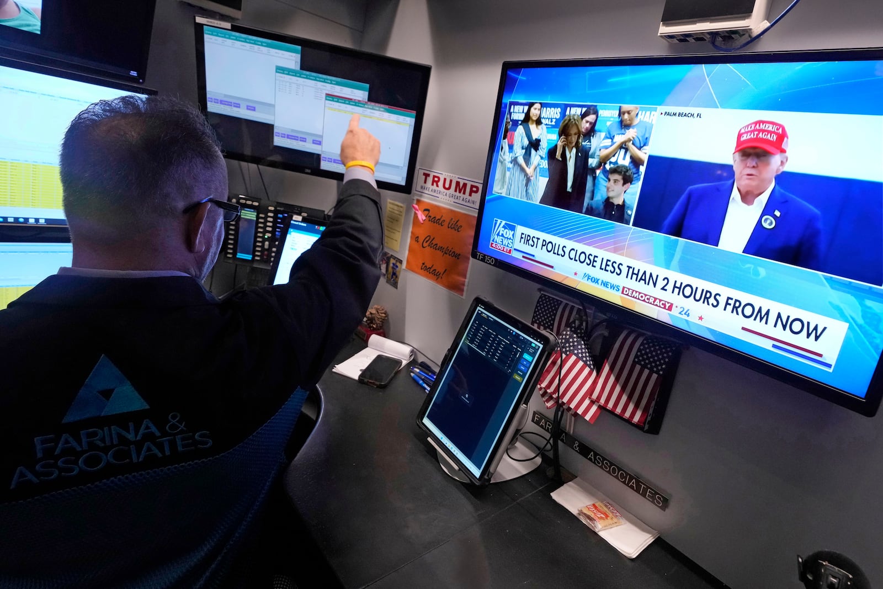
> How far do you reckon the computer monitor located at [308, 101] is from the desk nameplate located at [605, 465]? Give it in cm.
91.1
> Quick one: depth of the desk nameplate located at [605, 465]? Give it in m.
0.930
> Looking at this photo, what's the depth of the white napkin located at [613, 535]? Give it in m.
0.852
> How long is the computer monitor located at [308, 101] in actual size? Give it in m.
0.479
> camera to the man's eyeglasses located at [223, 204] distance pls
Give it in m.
0.754
